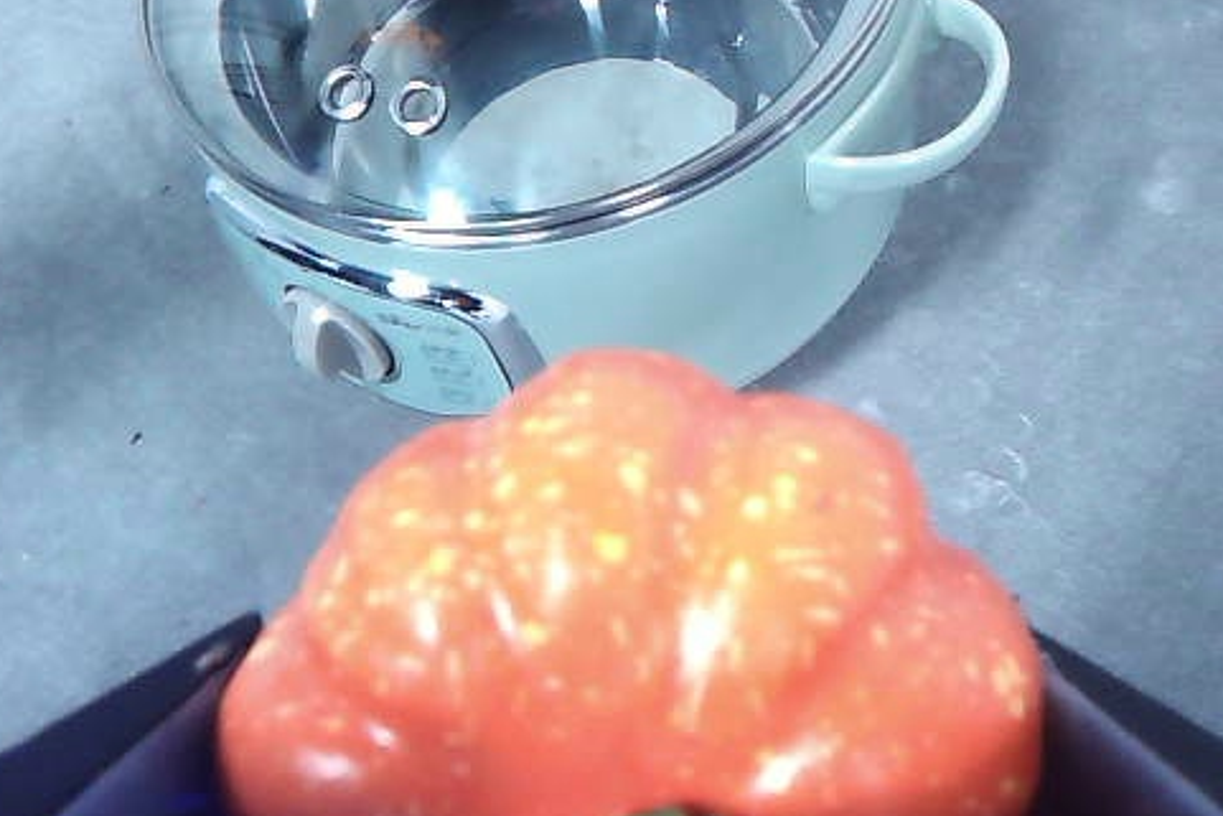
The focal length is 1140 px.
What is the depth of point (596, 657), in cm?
8.7
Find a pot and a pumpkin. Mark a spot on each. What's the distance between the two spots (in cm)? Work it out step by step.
Pot: at (639, 291), depth ≈ 32.9 cm
Pumpkin: at (639, 654), depth ≈ 8.8 cm
Gap across the image ≈ 5.6 cm
Depth gap = 32.9 − 8.8 = 24.1 cm
Distance = √(gap across the image² + depth gap²) = √(5.6² + 24.1²) = 24.7 cm
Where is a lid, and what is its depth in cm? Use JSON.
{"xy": [565, 24], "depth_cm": 47.1}
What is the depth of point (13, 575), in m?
0.435
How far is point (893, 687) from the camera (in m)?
0.091
